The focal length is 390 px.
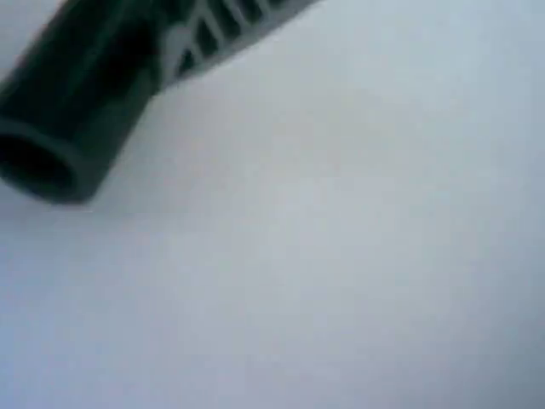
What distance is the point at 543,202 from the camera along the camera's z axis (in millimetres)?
142

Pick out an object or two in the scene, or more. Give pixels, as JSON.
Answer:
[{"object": "dark sleeve", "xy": [64, 119]}]
